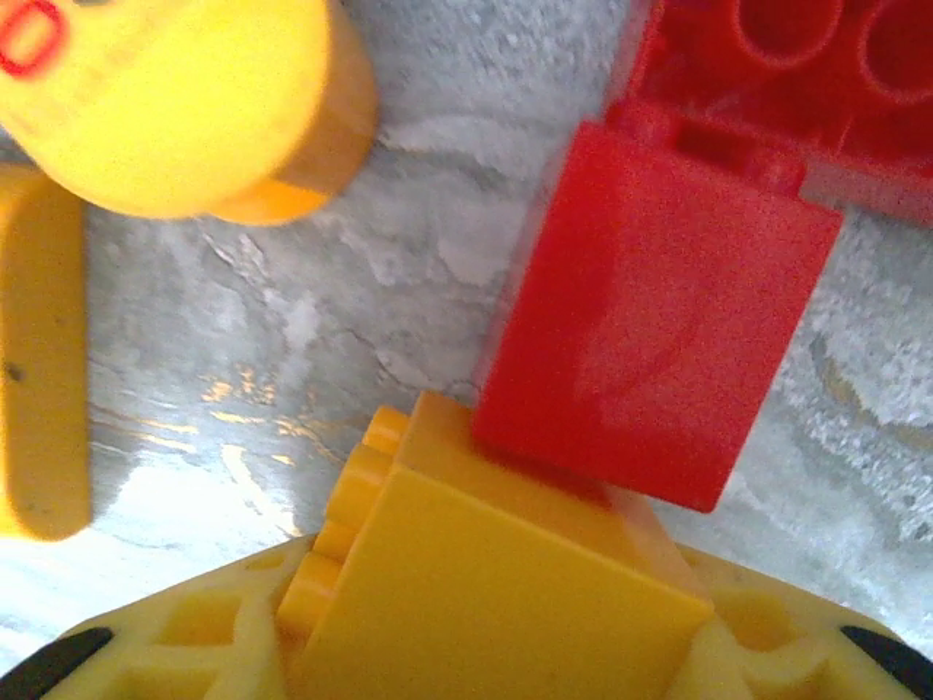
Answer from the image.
Q: wondering how long the red plastic brick at (678, 258) is
In centimeters, please. Digits only.
A: 4.5
Q: Estimate the red plastic brick at (678, 258)'s real width, not how big it looks in the image. In centimeters, please. Digits only.
A: 3.1
